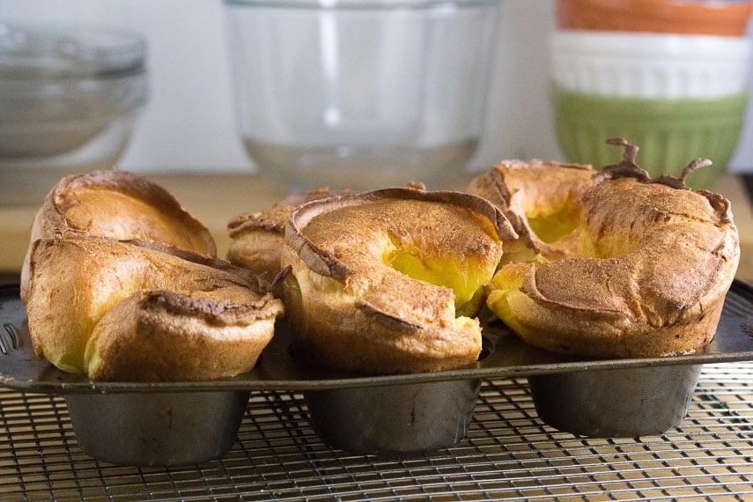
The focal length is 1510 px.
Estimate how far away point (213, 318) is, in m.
0.553
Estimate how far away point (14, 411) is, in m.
0.643
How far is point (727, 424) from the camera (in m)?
0.642
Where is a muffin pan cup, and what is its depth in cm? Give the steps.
Pixel: (157, 426)
Edges: (74, 428), (239, 424)
Size in the image = √((239 - 74)² + (428 - 424)²) = 165 px
Real size ≈ 6.3 cm
Depth = focal length · real size / size in the image = 1510 · 6.3 / 165 = 57.7 cm
